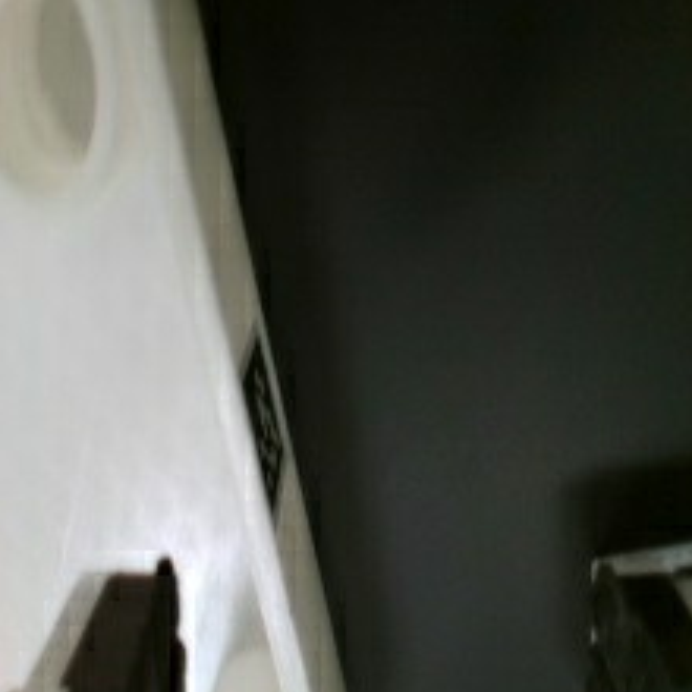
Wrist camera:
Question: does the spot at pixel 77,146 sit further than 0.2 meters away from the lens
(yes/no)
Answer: no

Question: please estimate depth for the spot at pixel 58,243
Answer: 0.130 meters, roughly.

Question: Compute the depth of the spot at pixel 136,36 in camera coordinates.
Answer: Roughly 0.119 meters.

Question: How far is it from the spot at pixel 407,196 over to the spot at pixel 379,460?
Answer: Roughly 0.043 meters in a straight line.

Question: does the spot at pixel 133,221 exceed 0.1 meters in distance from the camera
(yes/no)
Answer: yes

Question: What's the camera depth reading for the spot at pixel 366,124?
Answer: 0.125 meters or so.

